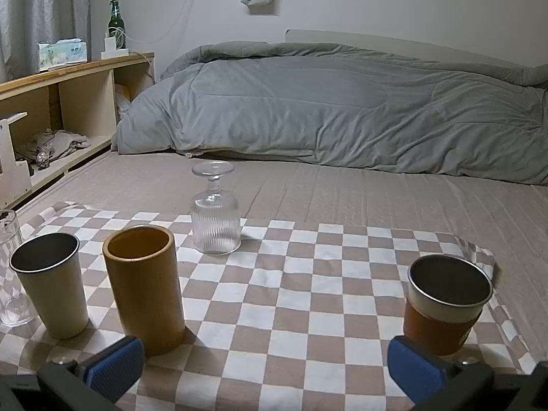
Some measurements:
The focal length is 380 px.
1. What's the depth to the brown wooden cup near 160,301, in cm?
34.6 cm
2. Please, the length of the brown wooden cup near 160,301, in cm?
13.4 cm
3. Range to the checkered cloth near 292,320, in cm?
42.2 cm
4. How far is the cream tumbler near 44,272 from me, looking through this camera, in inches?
12.8 in
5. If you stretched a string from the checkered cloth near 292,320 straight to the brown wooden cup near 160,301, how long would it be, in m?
0.154 m
